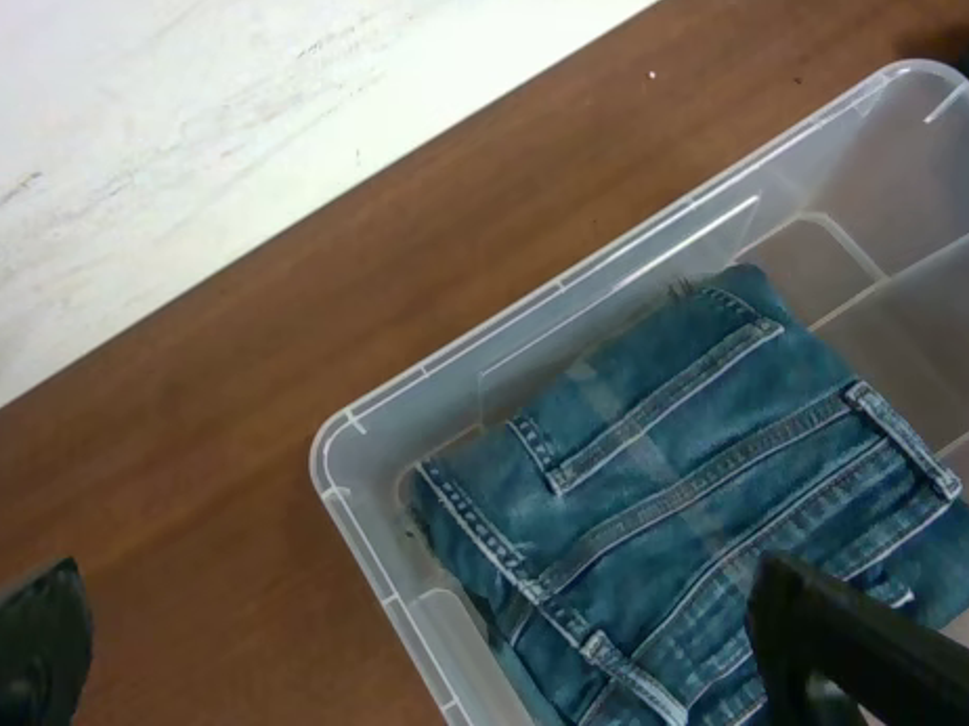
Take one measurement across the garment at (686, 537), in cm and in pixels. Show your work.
Real size ≈ 22.5 cm
Endpoints: (501, 662), (886, 405)
Size in the image = √((886 - 501)² + (662 - 405)²) = 463 px
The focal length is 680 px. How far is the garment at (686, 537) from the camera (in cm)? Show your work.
Depth = focal length × real size / size in the image = 680 × 22.5 / 463 = 33.0 cm
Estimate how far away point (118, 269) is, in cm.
46.3
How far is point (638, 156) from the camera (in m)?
0.510
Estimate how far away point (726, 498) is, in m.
0.337
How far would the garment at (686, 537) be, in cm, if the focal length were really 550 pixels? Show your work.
Depth = focal length × real size / size in the image = 550 × 22.5 / 463 = 26.7 cm
